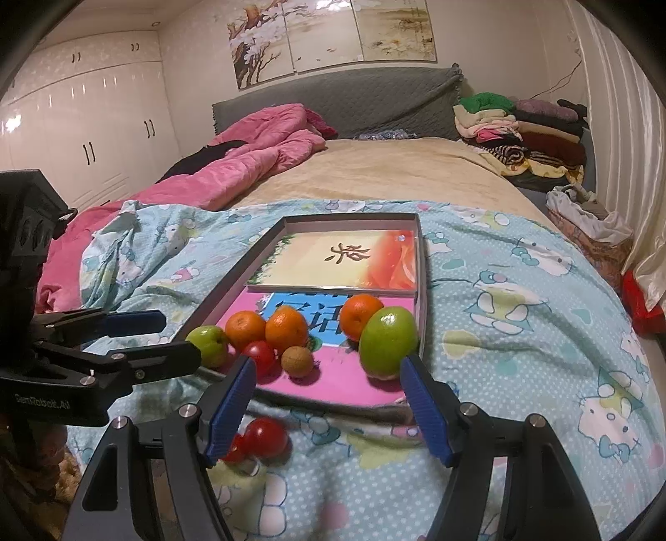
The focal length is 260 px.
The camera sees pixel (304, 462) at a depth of 6 inches.
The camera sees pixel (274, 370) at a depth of 8 inches.
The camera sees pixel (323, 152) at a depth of 48 inches.
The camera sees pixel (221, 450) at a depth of 3 inches.
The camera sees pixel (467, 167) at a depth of 27 inches.
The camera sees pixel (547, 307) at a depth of 7 inches.
